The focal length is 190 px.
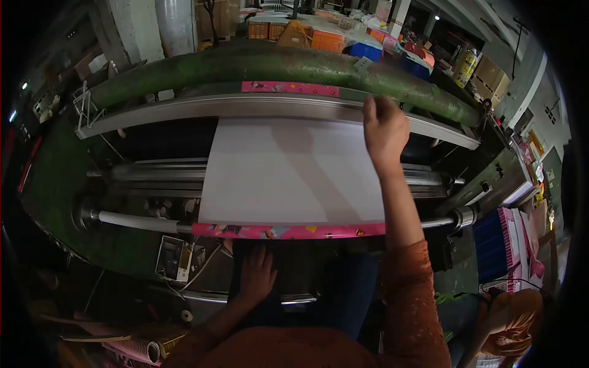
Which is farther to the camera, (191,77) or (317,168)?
(317,168)

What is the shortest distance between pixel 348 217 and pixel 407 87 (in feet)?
1.082

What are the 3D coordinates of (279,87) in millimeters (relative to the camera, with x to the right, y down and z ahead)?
(-45, -469, 794)

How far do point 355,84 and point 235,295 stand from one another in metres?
0.561

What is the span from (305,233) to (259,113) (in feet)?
0.793

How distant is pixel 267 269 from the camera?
443 mm

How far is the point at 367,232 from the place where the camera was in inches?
14.57

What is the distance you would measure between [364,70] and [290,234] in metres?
0.352

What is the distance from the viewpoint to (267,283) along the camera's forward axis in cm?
43.5

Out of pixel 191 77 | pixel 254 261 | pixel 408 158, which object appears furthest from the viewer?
pixel 408 158

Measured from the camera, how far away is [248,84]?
781 millimetres

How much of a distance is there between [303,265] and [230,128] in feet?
2.274

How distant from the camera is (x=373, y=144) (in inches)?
9.59

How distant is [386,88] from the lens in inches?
12.38

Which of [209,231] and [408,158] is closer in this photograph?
[209,231]

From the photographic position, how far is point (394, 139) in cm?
22.8

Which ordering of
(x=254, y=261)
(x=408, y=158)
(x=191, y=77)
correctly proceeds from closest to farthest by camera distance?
(x=191, y=77) → (x=254, y=261) → (x=408, y=158)

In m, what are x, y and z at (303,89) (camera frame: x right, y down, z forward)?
(0.071, -0.461, 0.804)

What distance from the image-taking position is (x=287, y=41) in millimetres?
1682

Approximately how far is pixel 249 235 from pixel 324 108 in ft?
0.907

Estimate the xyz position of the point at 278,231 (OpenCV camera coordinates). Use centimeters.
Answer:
(-2.1, 8.5, 35.5)

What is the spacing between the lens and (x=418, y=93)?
1.030ft
